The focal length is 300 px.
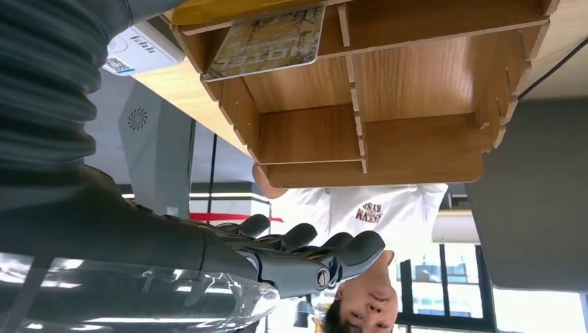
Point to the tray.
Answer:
(415, 131)

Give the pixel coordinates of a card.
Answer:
(267,42)

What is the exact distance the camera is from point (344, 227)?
952mm

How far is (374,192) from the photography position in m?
0.962

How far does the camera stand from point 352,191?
965 mm
